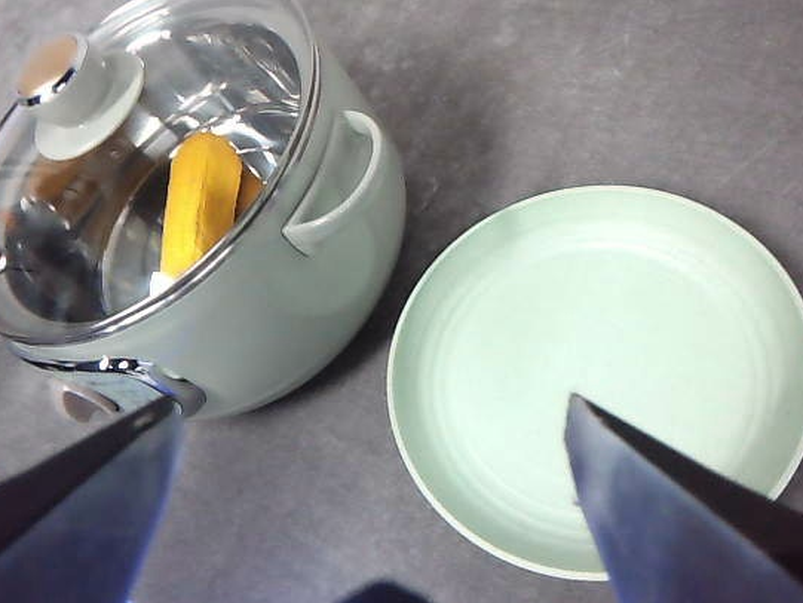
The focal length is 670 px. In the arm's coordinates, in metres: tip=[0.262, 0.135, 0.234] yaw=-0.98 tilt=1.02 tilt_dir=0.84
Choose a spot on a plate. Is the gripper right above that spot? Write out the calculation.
Plate: at (624, 297)
Spot straight below the gripper: (546, 600)
Gap right in the picture ≈ 0.062 m
Gap up in the picture ≈ 0.139 m
Picture right, in the arm's axes = (cos(yaw), sin(yaw)) = (cos(-0.98), sin(-0.98)) = (0.557, -0.830)
Picture up, in the arm's axes = (-sin(yaw), cos(yaw)) = (0.830, 0.557)
Move = gap right * picture right + gap up * picture up = 0.062 * (0.557, -0.830) + 0.139 * (0.830, 0.557) = (0.150, 0.026) m
New position = tip + move = (0.262, 0.135) + (0.150, 0.026) = (0.412, 0.161) m
Length of the move = sqrt(0.150^2 + 0.026^2) = 0.152 m
Lined up (within 0.02 m)? 0.152 >= 0.02, so no
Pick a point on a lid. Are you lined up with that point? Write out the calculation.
Lid: at (211, 54)
Spot straight below the gripper: (546, 600)
Gap right in the picture ≈ -0.156 m
Gap up in the picture ≈ 0.315 m
Picture right, in the arm's axes = (cos(yaw), sin(yaw)) = (cos(-0.98), sin(-0.98)) = (0.557, -0.830)
Picture up, in the arm's axes = (-sin(yaw), cos(yaw)) = (0.830, 0.557)
Move = gap right * picture right + gap up * picture up = -0.156 * (0.557, -0.830) + 0.315 * (0.830, 0.557) = (0.175, 0.305) m
New position = tip + move = (0.262, 0.135) + (0.175, 0.305) = (0.437, 0.440) m
Length of the move = sqrt(0.175^2 + 0.305^2) = 0.352 m
Lined up (within 0.02 m)? 0.352 >= 0.02, so no
